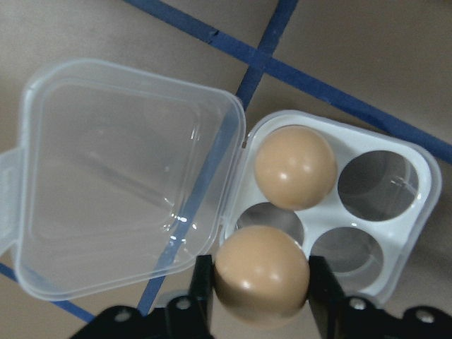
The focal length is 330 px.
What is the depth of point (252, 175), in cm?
18.4
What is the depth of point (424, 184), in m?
0.17
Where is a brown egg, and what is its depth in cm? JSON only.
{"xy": [295, 169], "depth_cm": 15.5}
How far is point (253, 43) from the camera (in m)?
0.20
